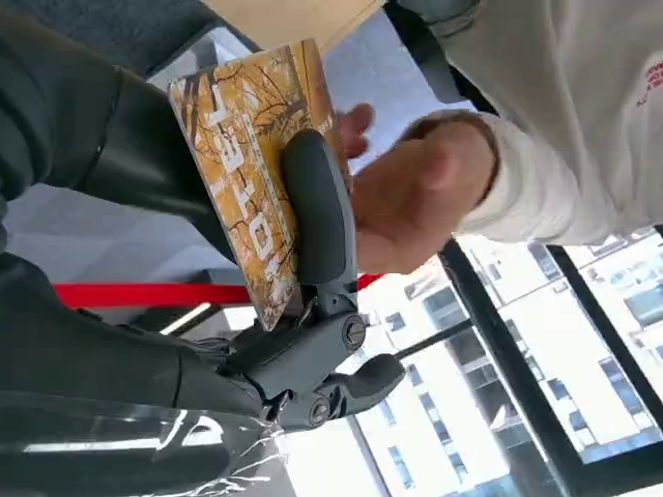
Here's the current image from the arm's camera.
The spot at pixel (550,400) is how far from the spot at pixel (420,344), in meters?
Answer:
roughly 0.98 m
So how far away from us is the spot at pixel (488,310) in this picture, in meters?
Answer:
roughly 3.24 m
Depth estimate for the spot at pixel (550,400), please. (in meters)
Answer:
roughly 3.02 m
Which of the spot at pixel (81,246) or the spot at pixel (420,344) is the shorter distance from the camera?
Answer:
the spot at pixel (81,246)
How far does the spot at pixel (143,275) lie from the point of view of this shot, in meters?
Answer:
roughly 2.69 m
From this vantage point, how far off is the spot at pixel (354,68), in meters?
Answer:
roughly 1.86 m
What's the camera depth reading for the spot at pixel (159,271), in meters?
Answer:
roughly 2.73 m
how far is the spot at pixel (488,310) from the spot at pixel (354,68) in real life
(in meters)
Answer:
roughly 2.09 m
